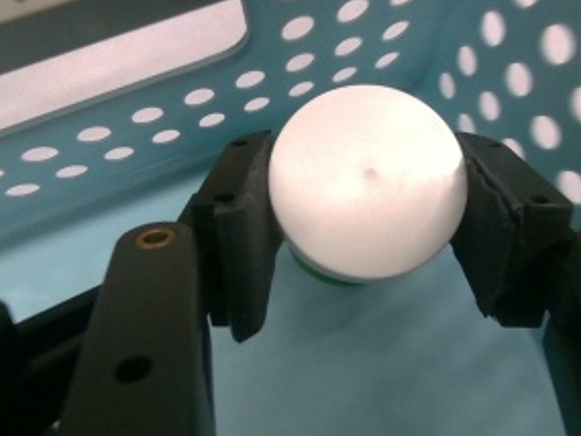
Would you say the spot at pixel x=551, y=192 is behind the spot at pixel x=425, y=359, depth-wise, from the camera's view? Write 1 for yes and 0 for no.
Answer:
0
Depth to the basket floor at x=359, y=371, please. [cm] Answer in a sentence.
Answer:
From the viewpoint of this photo, the basket floor at x=359, y=371 is 14.3 centimeters away.
When you look at this photo, can you tell me which of the two, the spot at pixel x=500, y=15 or the spot at pixel x=557, y=231, is positioned farther away from the camera that took it? Answer in a sentence.
Answer:
Depth comparison of the spot at pixel x=500, y=15 and the spot at pixel x=557, y=231: the farther is the spot at pixel x=500, y=15.
I want to know how far the spot at pixel x=278, y=174 is from the camera. [cm] Answer in a sentence.
Answer:
The camera depth at the spot at pixel x=278, y=174 is 9.7 centimeters.
distance from camera to the spot at pixel x=459, y=416? [cm] Answer in a sentence.
Answer:
The photo places the spot at pixel x=459, y=416 at a depth of 13.9 centimeters.
how far is it the basket floor at x=359, y=371 to the spot at pixel x=500, y=15
[cm] Answer in a sentence.
Answer:
The distance separating the basket floor at x=359, y=371 and the spot at pixel x=500, y=15 is roughly 11.1 centimeters.
